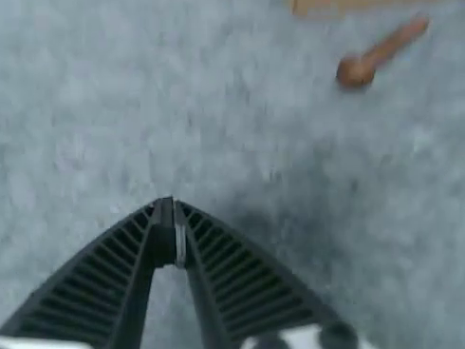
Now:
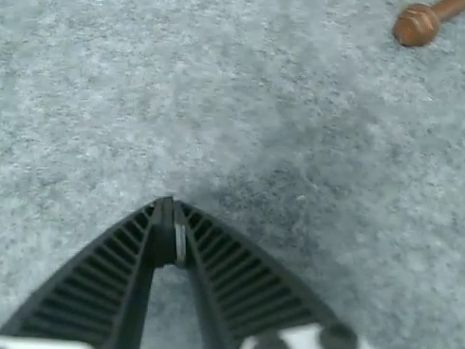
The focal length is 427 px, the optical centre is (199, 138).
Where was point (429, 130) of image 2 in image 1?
[383, 159]
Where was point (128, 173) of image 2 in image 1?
hidden
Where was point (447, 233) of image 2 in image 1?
[415, 250]
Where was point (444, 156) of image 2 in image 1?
[401, 179]
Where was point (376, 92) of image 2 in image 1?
[331, 133]
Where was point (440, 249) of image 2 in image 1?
[411, 266]
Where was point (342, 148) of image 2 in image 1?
[308, 188]
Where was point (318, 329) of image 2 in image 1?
on the gripper
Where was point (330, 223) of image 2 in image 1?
[308, 257]
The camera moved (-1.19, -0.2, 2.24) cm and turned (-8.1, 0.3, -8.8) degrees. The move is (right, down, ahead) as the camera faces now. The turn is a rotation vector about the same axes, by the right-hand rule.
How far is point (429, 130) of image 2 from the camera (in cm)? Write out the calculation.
Same point in image 1: (383, 159)
Lens distortion: small
With the camera's turn undone = (383, 159) rotated by (8.1, -0.3, 8.8) degrees = (379, 126)
Parallax in x = 379 − 429 = -50 px
Pixels from centre = 379 − 199 = 180 px
Depth = (focal length × move right − pixels from centre × move ahead) ÷ parallax = (427 × (-1.19) − 180 × 2.24) ÷ (-50) = (-508.13 − 403.2) ÷ (-50) = -911.33 ÷ (-50) = 18.2 cm
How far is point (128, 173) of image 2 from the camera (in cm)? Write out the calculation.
Same point in image 1: hidden, so can't triangulate
Estimated depth ≈ 17.2 cm
